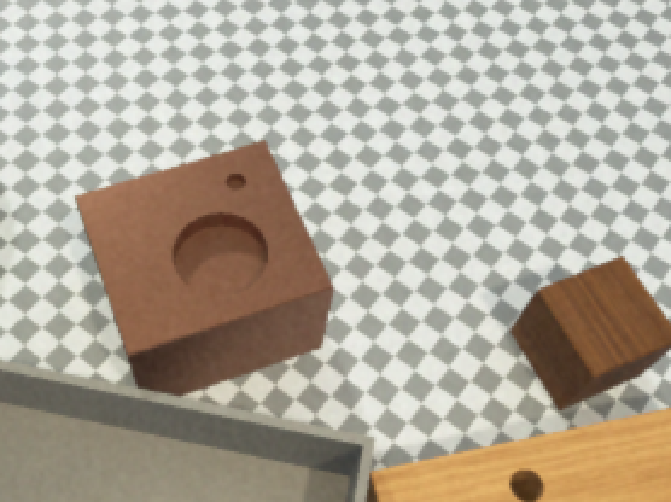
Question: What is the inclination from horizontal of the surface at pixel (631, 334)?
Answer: ~0 deg

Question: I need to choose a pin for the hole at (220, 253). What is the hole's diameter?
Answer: ~3 cm

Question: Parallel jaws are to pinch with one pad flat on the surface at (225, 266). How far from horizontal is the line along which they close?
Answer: ~90 deg

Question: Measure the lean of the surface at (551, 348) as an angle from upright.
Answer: ~0 deg

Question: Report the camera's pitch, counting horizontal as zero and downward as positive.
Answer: ~59 deg

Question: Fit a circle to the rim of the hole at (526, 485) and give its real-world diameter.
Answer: ~1 cm

